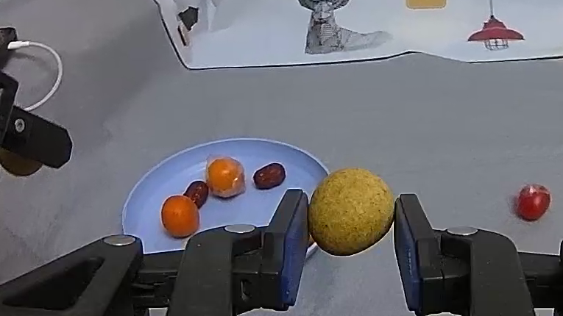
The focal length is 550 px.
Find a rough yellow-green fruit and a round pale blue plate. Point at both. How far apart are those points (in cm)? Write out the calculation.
Rough yellow-green fruit: pixel (351, 211), depth ≈ 12.9 cm
Round pale blue plate: pixel (152, 187), depth ≈ 50.9 cm
Offset in the image plane ≈ 21.1 cm
Depth offset = 50.9 − 12.9 = 38.0 cm
Straight-line distance = √(offset in the image plane² + depth offset²) = √(21.1² + 38.0²) = 43.5 cm
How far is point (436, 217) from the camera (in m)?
0.48
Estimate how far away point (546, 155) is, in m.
0.54
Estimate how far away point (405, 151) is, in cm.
57.2
